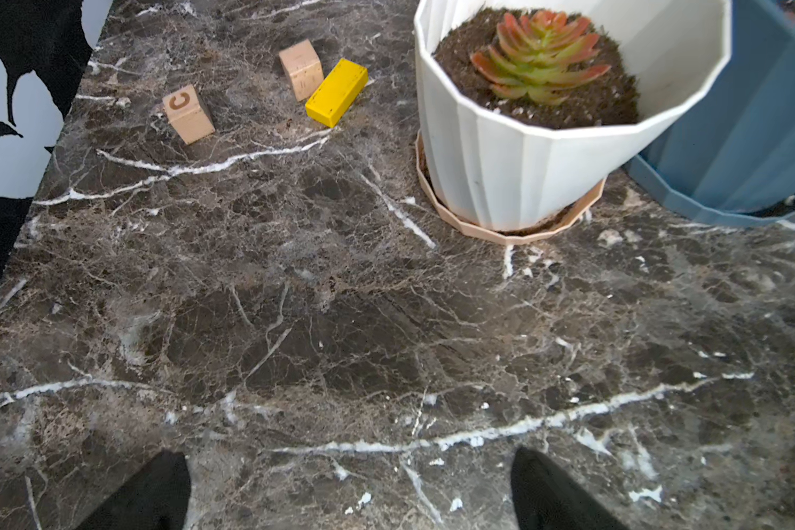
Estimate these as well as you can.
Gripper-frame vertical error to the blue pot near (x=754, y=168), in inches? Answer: up by 1.6 in
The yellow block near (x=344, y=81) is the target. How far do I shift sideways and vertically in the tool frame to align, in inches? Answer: left by 0.1 in, then up by 3.1 in
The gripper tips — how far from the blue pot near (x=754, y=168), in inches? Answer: 10.6 in
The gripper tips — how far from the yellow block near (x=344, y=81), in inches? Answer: 11.7 in
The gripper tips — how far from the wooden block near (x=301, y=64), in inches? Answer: 11.9 in
